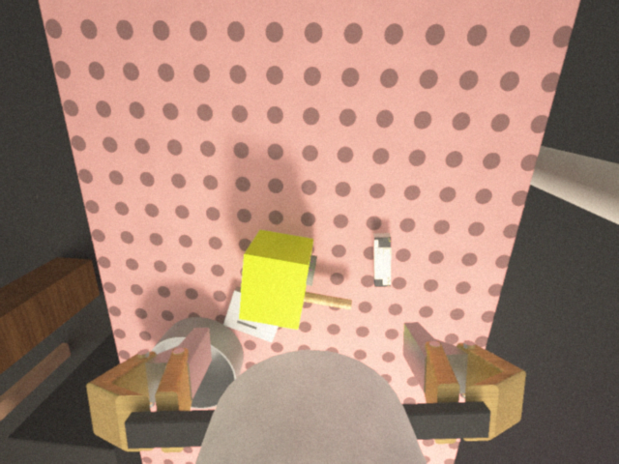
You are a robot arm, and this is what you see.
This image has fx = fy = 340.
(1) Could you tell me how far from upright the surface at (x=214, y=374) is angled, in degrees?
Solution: 90
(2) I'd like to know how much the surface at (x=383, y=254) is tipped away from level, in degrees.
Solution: 0
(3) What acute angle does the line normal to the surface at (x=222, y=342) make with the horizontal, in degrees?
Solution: 1
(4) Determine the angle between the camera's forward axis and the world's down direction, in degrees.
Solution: 22
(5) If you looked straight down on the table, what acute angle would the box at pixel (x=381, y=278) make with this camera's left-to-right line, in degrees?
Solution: 86
